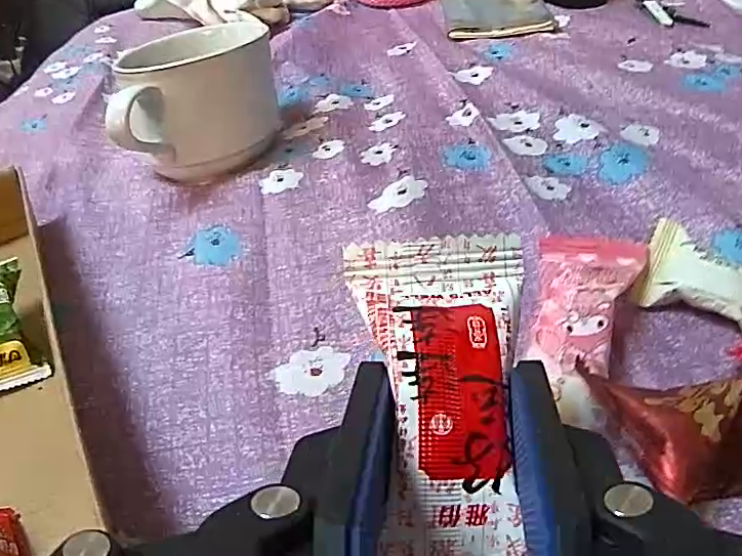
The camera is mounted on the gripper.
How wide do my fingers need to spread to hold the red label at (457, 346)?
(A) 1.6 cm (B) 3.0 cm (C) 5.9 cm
A
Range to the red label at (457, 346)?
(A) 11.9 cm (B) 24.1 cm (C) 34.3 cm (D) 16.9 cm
A
